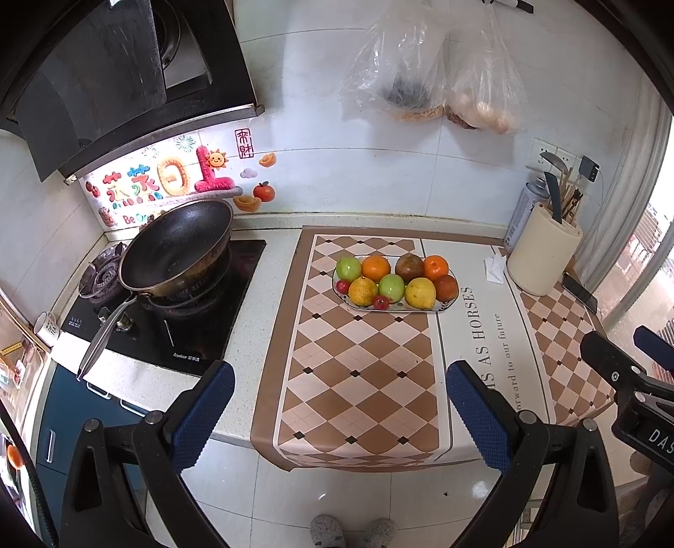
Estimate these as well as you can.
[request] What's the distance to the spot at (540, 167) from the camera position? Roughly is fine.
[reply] Around 20 in.
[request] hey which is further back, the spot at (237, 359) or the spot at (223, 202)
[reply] The spot at (223, 202).
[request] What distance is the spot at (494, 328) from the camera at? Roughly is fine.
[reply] Looks like 19 in.
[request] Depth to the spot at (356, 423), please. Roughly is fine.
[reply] Roughly 15 in.
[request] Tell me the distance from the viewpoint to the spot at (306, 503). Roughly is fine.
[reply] Estimated at 32 in.
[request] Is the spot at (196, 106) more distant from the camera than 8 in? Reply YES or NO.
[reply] YES
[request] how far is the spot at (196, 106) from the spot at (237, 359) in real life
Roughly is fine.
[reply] Approximately 21 in.
